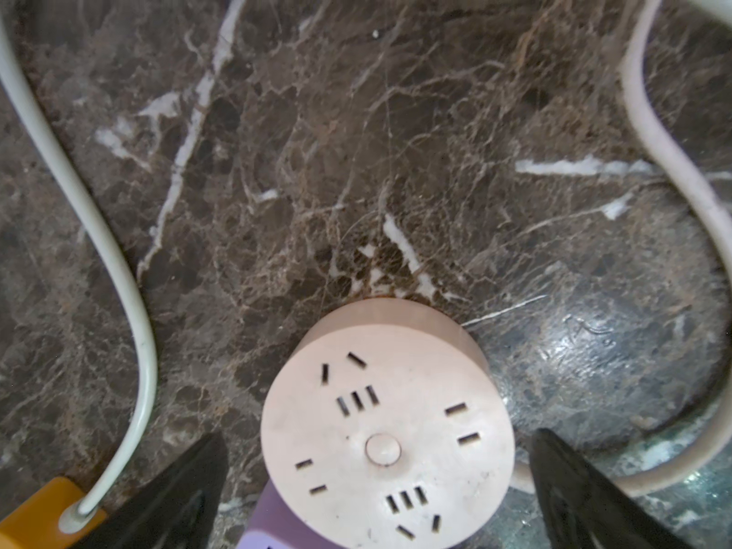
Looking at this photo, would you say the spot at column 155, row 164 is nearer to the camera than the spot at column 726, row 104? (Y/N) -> N.
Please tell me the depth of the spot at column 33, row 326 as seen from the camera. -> ~16.9 cm.
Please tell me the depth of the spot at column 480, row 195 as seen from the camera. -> ~12.1 cm.
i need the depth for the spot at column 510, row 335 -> ~13.3 cm.
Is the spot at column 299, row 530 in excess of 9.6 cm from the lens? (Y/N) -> Y.
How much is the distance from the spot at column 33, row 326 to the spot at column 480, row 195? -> ~23.2 cm.
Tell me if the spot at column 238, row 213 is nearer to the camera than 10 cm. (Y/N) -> N.
